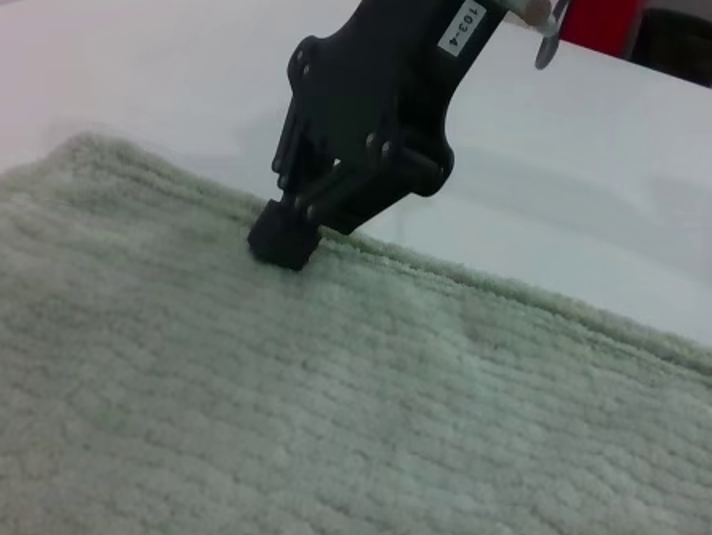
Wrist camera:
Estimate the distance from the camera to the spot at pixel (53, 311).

11.4 inches

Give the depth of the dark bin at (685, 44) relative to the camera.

77.7 inches

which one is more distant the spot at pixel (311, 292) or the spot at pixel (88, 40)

The spot at pixel (88, 40)

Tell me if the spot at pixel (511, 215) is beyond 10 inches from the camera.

Yes

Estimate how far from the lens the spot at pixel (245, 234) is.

14.0 inches

